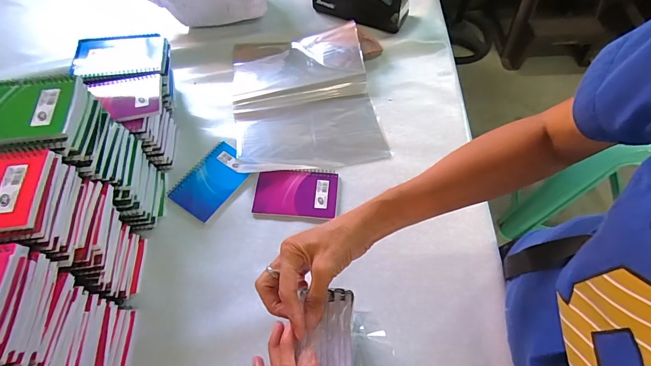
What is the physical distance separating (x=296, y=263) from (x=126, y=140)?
12.70 inches

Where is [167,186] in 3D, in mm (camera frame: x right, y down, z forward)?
(-269, 6, 595)

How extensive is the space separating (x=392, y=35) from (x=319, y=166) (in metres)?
0.374

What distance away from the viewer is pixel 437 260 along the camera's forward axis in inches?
20.16

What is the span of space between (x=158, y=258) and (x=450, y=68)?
0.634m

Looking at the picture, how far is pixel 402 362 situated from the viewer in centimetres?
45.0

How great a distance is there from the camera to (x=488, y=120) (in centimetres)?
178.2

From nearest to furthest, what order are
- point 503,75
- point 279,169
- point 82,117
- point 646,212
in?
1. point 646,212
2. point 82,117
3. point 279,169
4. point 503,75

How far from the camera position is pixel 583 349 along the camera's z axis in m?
0.275

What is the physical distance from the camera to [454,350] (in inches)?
18.05

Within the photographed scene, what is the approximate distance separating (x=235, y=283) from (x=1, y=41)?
2.750ft

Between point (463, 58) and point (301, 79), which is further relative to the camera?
point (463, 58)

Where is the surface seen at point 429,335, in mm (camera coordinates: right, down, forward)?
(139, 203, 467)

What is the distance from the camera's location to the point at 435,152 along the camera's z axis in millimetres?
613

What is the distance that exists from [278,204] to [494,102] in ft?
5.323

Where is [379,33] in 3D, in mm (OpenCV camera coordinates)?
(117, -325, 761)

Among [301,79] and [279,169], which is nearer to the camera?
[279,169]

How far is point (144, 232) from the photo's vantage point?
539mm

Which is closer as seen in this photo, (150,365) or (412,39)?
(150,365)

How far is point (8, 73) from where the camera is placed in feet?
2.564

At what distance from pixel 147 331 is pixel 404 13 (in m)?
0.783

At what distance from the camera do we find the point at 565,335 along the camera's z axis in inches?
11.63

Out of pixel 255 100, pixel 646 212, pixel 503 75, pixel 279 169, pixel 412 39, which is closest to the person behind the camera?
pixel 646 212
